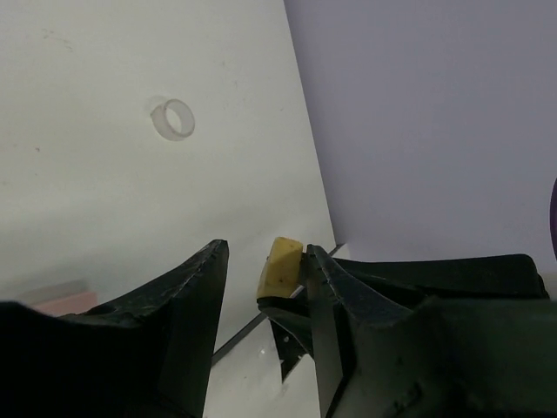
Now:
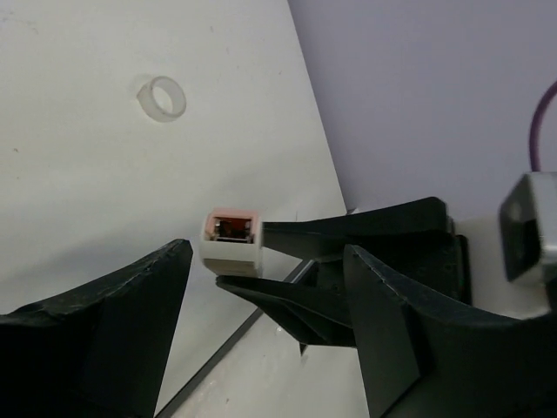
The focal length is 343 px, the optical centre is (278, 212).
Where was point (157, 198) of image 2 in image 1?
[158, 209]
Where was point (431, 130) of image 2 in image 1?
[419, 173]
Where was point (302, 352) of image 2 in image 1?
[283, 379]
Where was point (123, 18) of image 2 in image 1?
[146, 46]
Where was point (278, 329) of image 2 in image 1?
[262, 352]
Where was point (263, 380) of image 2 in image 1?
[242, 403]
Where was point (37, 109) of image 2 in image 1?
[62, 115]
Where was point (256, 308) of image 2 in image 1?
[241, 328]
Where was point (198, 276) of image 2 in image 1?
hidden
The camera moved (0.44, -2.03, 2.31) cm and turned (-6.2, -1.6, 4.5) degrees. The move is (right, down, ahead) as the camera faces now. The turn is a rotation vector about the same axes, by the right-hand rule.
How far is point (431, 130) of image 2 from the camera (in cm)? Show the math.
Same point in image 1: (419, 173)
Lens distortion: small
With the camera's turn undone = (419, 173) rotated by (6.2, 1.6, -4.5) degrees = (428, 122)
Parallax in y = 122 − 130 = -8 px, too small to triangulate
Depth by eye ≈ 70.6 cm
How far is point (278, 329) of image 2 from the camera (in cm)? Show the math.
Same point in image 1: (262, 352)
Lens distortion: small
With the camera's turn undone = (262, 352) rotated by (6.2, 1.6, -4.5) degrees = (281, 311)
Parallax in y = 311 − 329 = -18 px
Pixels from centre = 311 − 212 = 99 px
Depth = (focal length × move down − pixels from centre × move ahead) ÷ parallax = (343 × (-2.03) − 99 × 2.31) ÷ (-18) = (-696.29 − 228.69) ÷ (-18) = -924.98 ÷ (-18) = 51.4 cm
